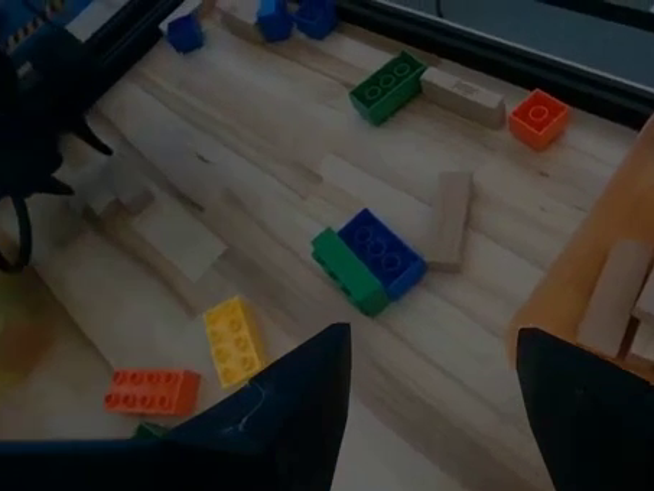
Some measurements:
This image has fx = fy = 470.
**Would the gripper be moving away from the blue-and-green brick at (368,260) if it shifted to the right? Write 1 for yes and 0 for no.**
1

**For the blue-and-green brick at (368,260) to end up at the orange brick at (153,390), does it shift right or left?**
left

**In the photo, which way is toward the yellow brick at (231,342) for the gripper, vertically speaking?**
down

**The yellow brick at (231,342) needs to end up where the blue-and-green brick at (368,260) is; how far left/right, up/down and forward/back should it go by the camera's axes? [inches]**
right: 3.9 inches, then up: 2.3 inches, then back: 0.3 inches

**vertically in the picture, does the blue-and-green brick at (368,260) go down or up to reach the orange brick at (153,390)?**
down

